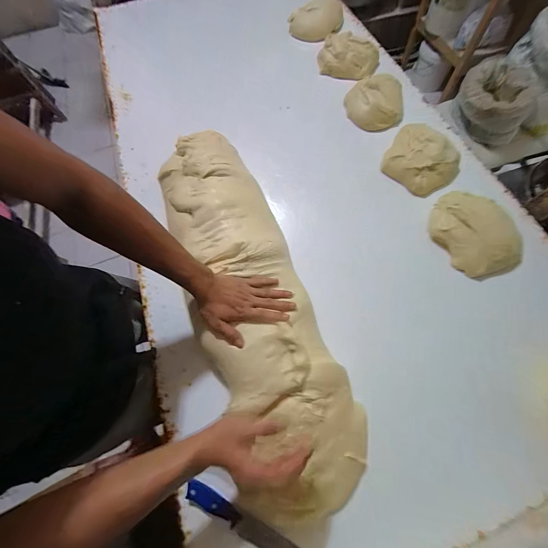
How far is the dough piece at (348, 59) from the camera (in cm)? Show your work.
Opposite edges: (317, 56), (379, 56)
Actual size ≈ 21.6 cm
Size in pixels = 379 − 317 = 62 px
Focal length ≈ 260 px
Distance = focal length × actual size ÷ size in pixels = 260 × 21.6 ÷ 62 = 90.6 cm
